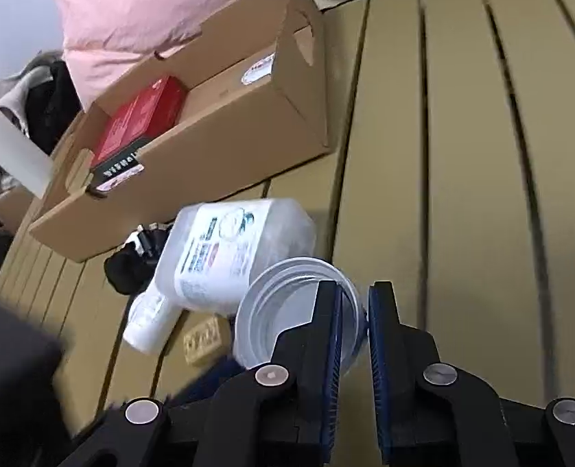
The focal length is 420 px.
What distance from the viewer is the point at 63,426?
77 mm

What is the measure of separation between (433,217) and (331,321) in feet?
0.431

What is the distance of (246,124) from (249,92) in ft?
0.082

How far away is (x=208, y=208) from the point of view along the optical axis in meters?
0.251

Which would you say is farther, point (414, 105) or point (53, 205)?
point (53, 205)

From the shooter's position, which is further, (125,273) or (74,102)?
(74,102)

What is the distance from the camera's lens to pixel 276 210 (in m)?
0.220

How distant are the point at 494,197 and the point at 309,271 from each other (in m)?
0.120

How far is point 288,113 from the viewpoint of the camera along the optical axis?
0.830 feet

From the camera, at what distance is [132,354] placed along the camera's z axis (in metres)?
0.291

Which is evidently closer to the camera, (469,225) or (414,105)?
(469,225)

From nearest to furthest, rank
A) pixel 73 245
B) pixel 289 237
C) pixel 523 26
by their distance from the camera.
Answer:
1. pixel 289 237
2. pixel 523 26
3. pixel 73 245

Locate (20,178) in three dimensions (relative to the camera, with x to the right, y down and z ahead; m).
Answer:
(-0.419, -0.070, 0.558)

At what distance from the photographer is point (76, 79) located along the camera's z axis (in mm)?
546

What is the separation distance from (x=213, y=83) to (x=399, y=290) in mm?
338

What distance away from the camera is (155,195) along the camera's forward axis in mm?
316

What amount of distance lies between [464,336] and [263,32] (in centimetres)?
36.0

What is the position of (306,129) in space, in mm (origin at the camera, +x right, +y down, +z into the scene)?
(11, -66, 263)

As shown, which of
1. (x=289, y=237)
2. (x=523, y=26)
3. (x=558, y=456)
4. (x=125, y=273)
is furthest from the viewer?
(x=125, y=273)

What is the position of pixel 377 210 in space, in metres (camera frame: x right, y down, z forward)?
(0.051, -0.013, 0.235)

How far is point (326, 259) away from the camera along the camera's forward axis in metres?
0.241

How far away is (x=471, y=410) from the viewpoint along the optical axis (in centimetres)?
6.6

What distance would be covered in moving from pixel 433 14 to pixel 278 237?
240 millimetres
